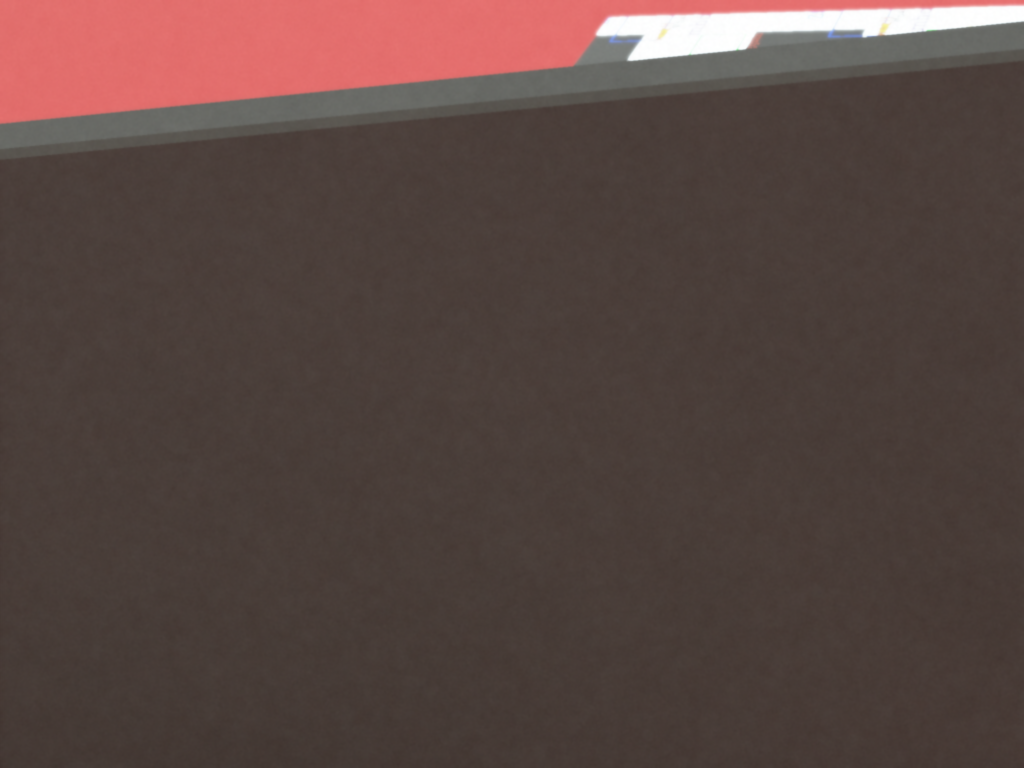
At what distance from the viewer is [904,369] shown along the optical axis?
0.30m

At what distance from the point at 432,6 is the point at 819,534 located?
598mm

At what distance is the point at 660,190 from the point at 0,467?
0.376 ft

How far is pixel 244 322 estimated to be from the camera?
306mm

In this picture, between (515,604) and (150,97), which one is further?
(150,97)

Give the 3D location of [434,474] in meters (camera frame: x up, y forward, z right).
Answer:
(-0.013, 0.323, -0.011)

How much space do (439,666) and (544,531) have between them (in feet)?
0.12

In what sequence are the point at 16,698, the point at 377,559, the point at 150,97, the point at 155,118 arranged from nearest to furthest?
the point at 155,118
the point at 377,559
the point at 16,698
the point at 150,97

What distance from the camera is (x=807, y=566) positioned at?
328 millimetres

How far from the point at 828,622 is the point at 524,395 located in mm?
64

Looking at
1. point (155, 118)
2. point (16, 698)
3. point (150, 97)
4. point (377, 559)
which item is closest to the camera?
point (155, 118)

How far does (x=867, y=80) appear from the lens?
268 millimetres

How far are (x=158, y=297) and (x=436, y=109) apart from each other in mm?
53

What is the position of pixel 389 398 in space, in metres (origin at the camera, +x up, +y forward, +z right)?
(-0.002, 0.313, -0.017)

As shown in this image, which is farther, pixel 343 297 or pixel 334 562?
pixel 334 562

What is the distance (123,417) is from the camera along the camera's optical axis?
32.2 centimetres

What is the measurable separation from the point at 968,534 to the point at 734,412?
4.1cm

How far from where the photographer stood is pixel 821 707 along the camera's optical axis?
0.35m

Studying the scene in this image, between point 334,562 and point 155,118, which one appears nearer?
point 155,118

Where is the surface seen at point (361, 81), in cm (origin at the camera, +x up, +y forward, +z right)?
(11.5, 83.3, -5.7)

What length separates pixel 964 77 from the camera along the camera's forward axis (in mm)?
266

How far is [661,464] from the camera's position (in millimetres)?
317

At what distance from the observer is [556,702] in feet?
1.17
